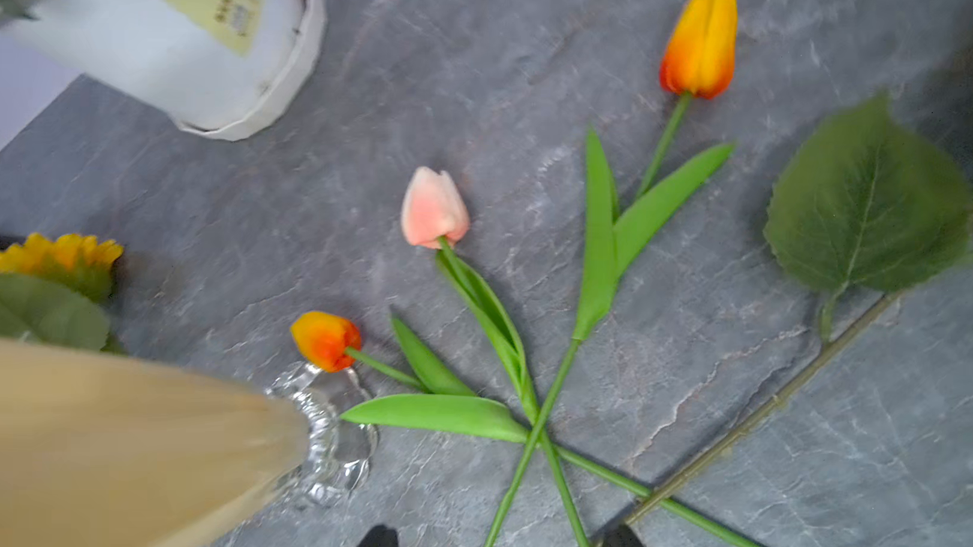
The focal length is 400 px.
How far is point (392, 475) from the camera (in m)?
0.25
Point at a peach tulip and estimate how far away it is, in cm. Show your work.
Position in the image: (434, 215)
Opposite edges: (403, 203), (468, 214)
Size in pixels = √((468 − 403)² + (214 − 203)²) = 66 px
Actual size ≈ 3.8 cm
Distance from the camera = focal length × actual size ÷ size in pixels = 400 × 3.8 ÷ 66 = 23.0 cm
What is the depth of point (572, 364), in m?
0.22
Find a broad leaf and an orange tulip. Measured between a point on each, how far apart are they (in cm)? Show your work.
Broad leaf: at (870, 203), depth ≈ 17.2 cm
Orange tulip: at (702, 43), depth ≈ 18.4 cm
Gap across the image ≈ 9.7 cm
Depth gap = 18.4 − 17.2 = 1.2 cm
Total distance = √(gap across the image² + depth gap²) = √(9.7² + 1.2²) = 9.8 cm
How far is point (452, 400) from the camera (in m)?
0.22
